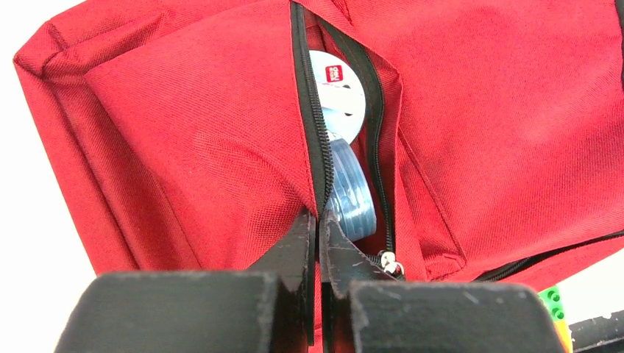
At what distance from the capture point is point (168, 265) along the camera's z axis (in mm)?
222

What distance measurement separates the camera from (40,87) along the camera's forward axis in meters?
0.213

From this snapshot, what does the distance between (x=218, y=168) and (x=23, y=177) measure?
0.187 m

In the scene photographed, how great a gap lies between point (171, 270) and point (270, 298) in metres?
0.214

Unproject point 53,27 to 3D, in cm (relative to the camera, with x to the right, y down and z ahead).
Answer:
(-17.8, -10.1, 21.2)

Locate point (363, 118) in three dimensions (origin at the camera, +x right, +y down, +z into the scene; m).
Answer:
(0.032, -0.041, 0.223)

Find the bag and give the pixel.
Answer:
[221, 147]

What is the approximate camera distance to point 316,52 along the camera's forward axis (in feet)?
0.732

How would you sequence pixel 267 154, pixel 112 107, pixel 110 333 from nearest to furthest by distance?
pixel 110 333, pixel 267 154, pixel 112 107

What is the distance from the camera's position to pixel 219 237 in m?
0.175

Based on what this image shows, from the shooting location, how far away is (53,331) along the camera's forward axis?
0.820 feet

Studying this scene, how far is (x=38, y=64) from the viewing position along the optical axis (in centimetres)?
21.0

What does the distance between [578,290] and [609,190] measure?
0.557 ft

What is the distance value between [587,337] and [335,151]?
13.46 inches

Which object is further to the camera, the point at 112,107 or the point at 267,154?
the point at 112,107

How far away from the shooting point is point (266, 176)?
16.1 centimetres

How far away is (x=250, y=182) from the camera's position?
0.164 m

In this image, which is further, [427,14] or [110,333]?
[427,14]
